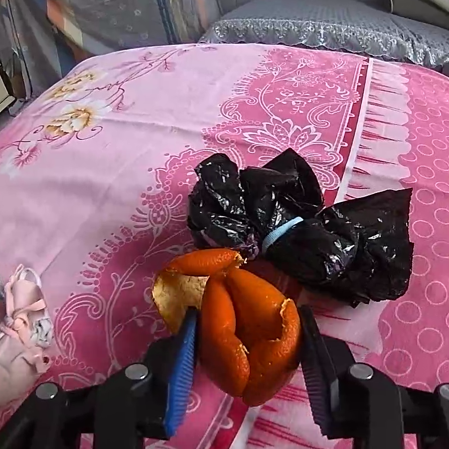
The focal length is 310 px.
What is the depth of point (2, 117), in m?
1.889
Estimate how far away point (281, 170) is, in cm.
17.3
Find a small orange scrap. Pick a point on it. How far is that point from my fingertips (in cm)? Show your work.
Where the fingertips would meet: pixel (251, 320), depth: about 12.9 cm
Small orange scrap: pixel (248, 321), depth: about 10.9 cm
Ahead = object depth - fingertip depth = 10.9 - 12.9 = -2.0 cm
Right of the fingertips: about -0.1 cm
Down from the fingertips: about -0.5 cm
Total distance = sqrt(ahead^2 + right^2 + down^2) = sqrt((-2.0)^2 + (-0.1)^2 + (-0.5)^2) = 2.1 cm
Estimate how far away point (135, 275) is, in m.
0.176
